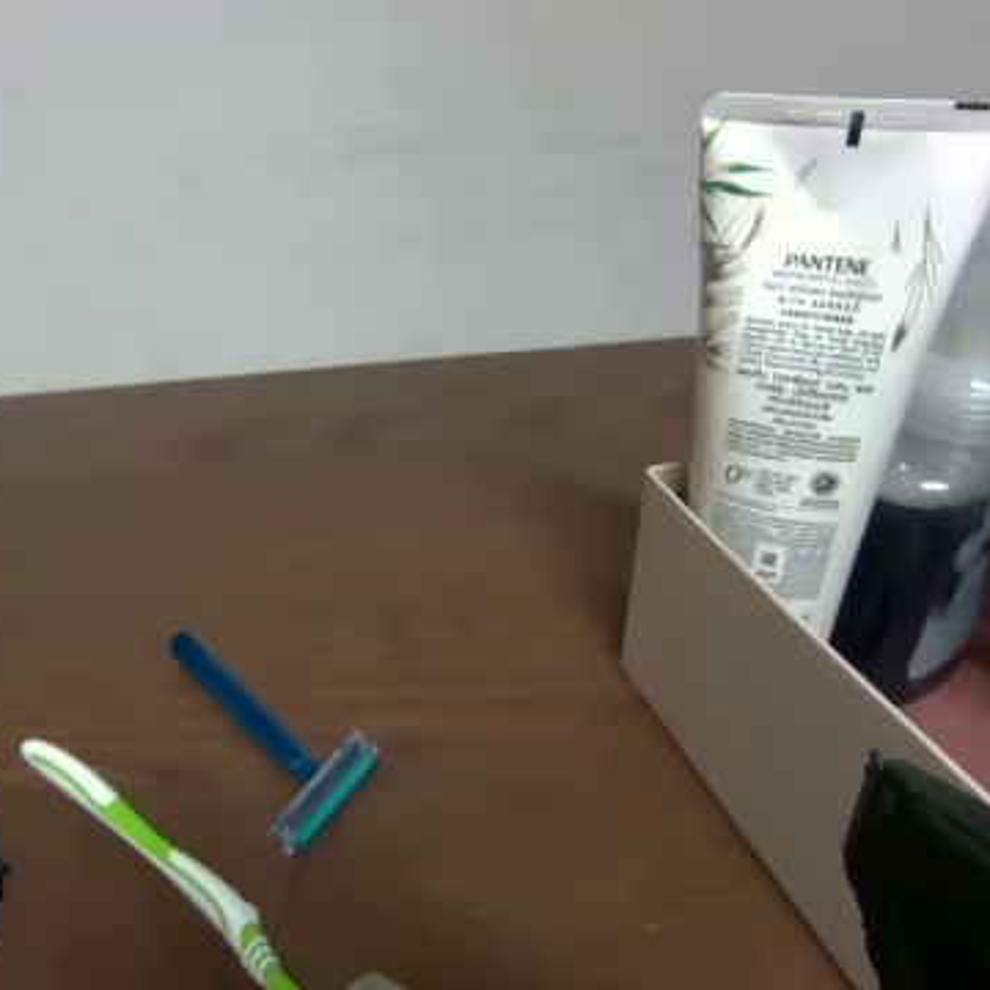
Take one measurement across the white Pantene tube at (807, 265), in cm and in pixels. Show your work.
Real size: about 12.7 cm
Opposite edges: (707, 524), (872, 99)
Apparent size = sqrt((872 - 707)^2 + (524 - 99)^2) = 456 px
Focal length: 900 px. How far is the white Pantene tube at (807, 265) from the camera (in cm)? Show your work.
Depth = focal length * real size / apparent size = 900 * 12.7 / 456 = 25.1 cm
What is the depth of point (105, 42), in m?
0.49
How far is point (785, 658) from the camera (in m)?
0.24
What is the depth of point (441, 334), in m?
0.62
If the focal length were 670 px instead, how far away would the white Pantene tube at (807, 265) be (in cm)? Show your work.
Depth = focal length * real size / apparent size = 670 * 12.7 / 456 = 18.7 cm
